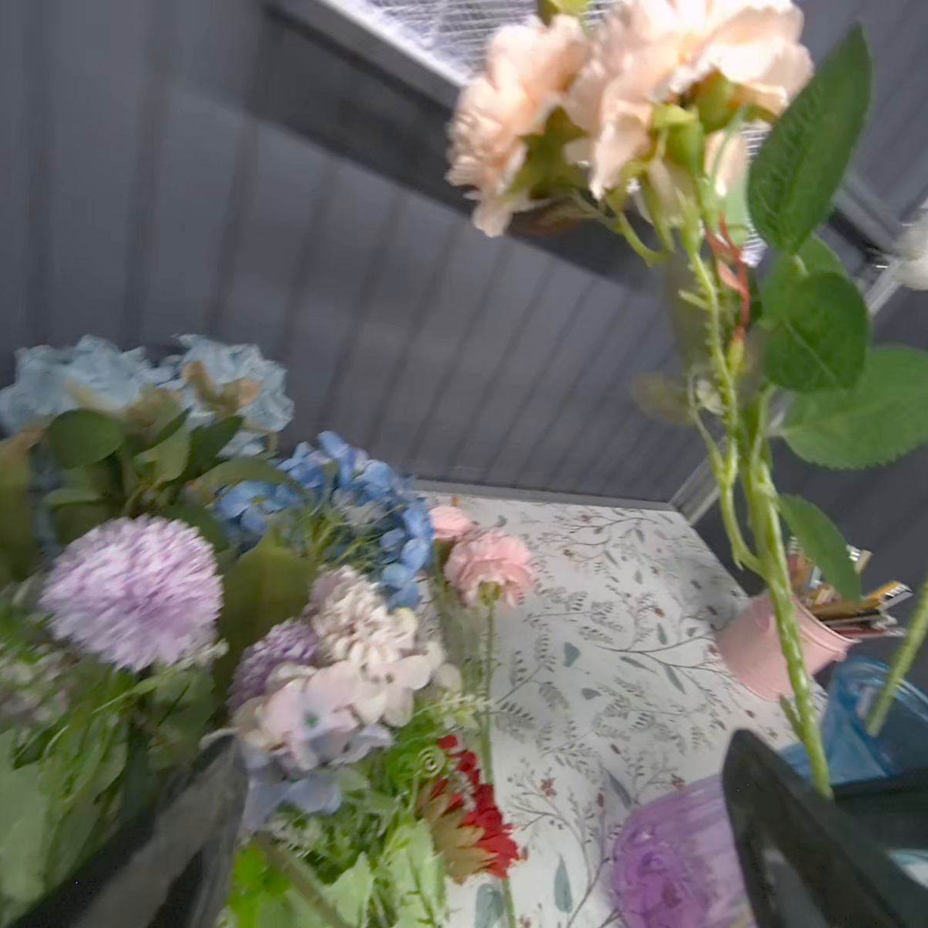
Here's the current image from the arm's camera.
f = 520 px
Compute the depth of the blue hydrangea located at 355,516 in camera coordinates. Approximately 16.6 inches.
How far must I translate sideways so my jaws align with the peach bloom located at 536,56? 0.9 inches to the right.
Tell me the along-axis distance from the gripper's tips to the peach bloom located at 536,56. Approximately 7.1 inches.
In this picture, the blue hydrangea located at 355,516 is left of the gripper or right? Left.
